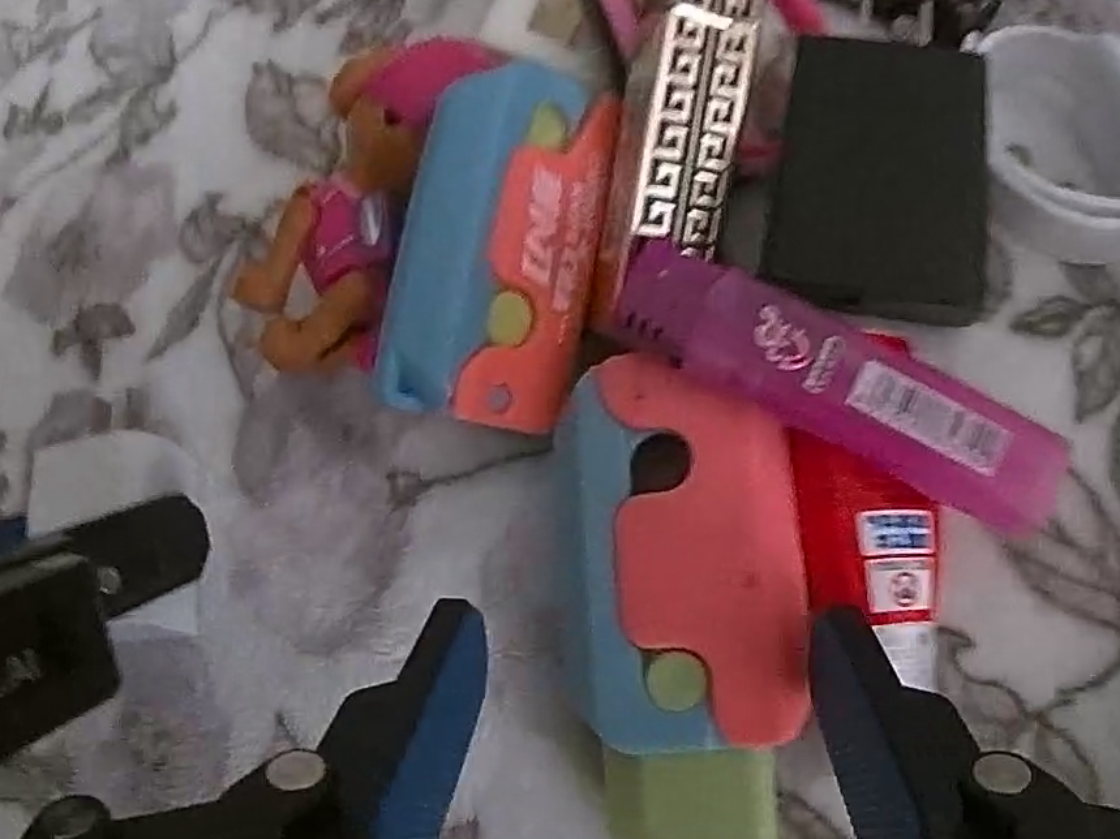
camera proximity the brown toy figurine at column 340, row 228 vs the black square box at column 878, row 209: the black square box
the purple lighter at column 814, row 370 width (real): 2 cm
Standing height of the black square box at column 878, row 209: 4 cm
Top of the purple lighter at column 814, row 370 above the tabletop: 3 cm
